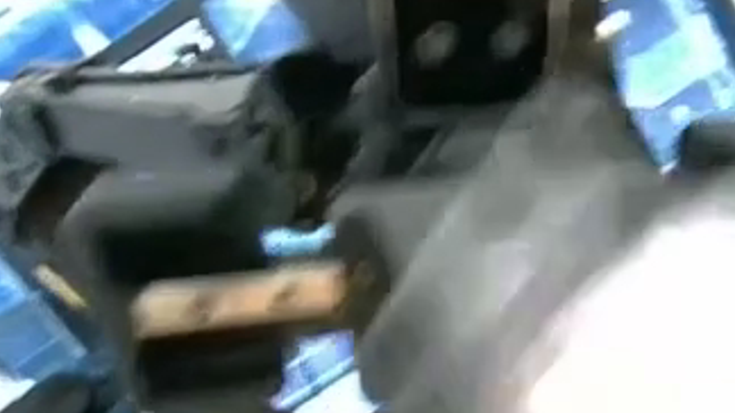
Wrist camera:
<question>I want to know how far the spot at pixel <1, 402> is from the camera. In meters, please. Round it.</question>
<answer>2.21</answer>
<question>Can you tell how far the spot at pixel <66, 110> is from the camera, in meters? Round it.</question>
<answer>0.44</answer>
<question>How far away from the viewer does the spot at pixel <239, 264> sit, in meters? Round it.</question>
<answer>0.19</answer>
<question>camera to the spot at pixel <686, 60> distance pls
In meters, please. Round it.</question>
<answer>2.87</answer>
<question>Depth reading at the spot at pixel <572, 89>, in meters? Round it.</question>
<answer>0.19</answer>
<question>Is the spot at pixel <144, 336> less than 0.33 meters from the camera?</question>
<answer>yes</answer>
